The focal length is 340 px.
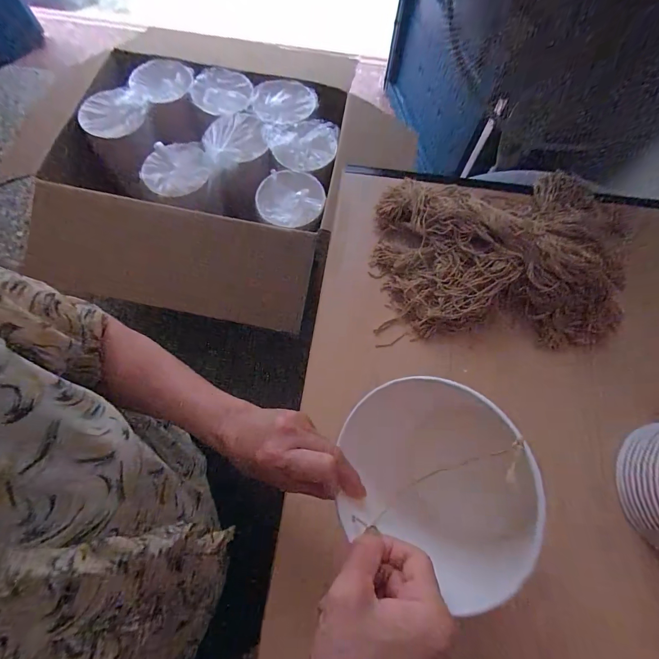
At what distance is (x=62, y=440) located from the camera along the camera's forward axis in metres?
0.22

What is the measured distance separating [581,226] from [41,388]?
605 mm

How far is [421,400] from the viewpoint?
1.345 ft

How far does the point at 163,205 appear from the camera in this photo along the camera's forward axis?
789 millimetres

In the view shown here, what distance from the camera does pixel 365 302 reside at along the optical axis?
0.50 m

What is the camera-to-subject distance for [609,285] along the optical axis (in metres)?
0.46

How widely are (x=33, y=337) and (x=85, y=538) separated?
15.1cm

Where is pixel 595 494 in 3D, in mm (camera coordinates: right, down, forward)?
(357, 221, 458)

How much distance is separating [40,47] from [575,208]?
8.053 feet

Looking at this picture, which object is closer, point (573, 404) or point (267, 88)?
point (573, 404)

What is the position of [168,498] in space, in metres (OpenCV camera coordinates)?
(-0.153, 0.161, 0.324)

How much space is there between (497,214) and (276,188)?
517mm

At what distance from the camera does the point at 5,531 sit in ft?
0.62

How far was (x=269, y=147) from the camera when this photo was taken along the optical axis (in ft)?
2.88

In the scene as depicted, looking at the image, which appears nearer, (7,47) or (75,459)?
(75,459)

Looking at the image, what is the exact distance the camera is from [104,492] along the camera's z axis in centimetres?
23.9

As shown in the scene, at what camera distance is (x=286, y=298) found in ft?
2.61

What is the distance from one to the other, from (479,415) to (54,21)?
2.55 meters

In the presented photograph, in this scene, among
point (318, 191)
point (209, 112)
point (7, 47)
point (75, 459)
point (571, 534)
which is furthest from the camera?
point (7, 47)

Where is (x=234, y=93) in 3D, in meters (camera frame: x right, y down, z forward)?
(-0.261, -0.647, 0.936)

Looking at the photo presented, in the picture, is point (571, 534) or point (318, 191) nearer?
point (571, 534)

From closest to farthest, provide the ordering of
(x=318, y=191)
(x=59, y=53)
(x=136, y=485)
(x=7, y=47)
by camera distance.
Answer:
1. (x=136, y=485)
2. (x=318, y=191)
3. (x=7, y=47)
4. (x=59, y=53)

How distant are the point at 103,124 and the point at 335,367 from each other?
0.91 metres
